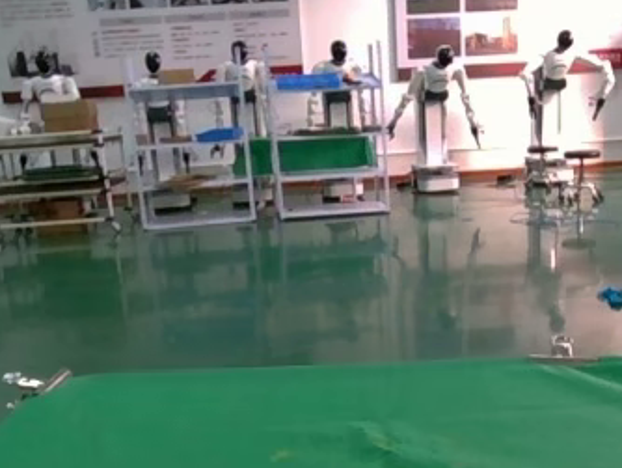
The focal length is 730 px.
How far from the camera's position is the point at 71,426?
73.8cm

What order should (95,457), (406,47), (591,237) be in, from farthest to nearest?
(406,47)
(591,237)
(95,457)

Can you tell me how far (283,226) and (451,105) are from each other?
201.2 cm

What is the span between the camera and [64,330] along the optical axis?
336.6 centimetres

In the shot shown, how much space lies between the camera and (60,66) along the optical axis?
6.09 m

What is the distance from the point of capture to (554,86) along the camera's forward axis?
576.6 cm

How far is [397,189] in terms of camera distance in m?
6.03

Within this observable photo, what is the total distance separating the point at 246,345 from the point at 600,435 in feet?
8.06

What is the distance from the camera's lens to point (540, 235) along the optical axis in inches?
173.08

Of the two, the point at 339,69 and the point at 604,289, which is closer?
the point at 604,289

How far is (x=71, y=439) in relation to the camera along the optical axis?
0.71 metres

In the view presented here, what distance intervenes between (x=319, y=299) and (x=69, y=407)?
2772 mm

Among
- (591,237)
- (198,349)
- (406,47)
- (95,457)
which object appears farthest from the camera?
(406,47)

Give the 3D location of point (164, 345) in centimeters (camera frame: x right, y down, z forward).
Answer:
(-61.6, 47.4, 308.7)

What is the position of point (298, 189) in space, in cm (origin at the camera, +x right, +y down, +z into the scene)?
(-8.9, -33.9, 577.3)

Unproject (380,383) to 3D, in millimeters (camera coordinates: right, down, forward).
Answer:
(77, 164, 794)

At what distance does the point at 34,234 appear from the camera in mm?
5209

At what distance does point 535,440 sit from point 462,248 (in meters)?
3.62

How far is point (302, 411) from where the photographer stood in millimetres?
739

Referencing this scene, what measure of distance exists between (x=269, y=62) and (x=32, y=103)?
185.9 cm

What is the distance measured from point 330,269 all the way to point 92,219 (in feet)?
7.13

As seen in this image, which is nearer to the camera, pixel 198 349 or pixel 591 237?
pixel 198 349

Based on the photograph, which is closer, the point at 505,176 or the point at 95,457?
the point at 95,457
